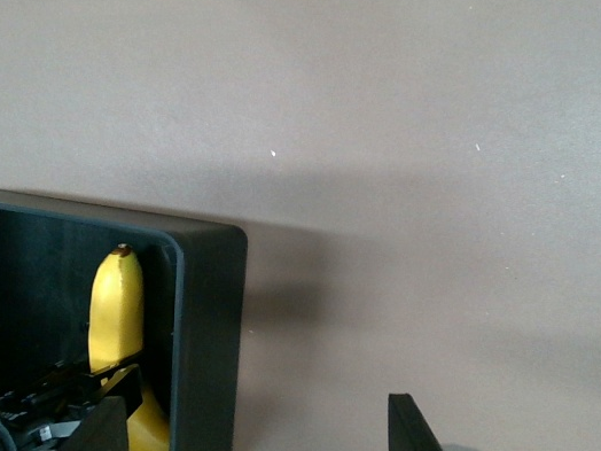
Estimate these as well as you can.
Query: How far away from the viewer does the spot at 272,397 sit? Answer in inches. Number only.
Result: 13.4
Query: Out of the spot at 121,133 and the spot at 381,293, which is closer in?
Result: spot at 381,293
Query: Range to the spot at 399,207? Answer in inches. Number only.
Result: 11.5
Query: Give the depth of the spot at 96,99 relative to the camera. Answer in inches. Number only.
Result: 14.3
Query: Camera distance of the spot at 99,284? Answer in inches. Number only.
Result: 12.9
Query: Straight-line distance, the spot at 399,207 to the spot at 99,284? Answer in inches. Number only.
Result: 8.9
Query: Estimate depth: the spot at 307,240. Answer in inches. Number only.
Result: 12.5
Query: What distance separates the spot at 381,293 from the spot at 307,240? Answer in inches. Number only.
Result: 2.5
